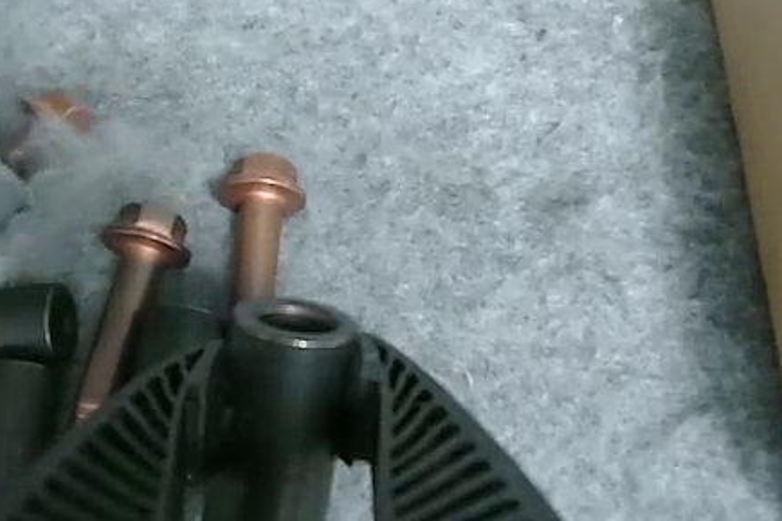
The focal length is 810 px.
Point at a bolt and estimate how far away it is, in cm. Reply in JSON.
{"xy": [260, 188], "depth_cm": 17.7}
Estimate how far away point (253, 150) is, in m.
0.197
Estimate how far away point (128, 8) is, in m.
0.219
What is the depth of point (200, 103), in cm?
20.4
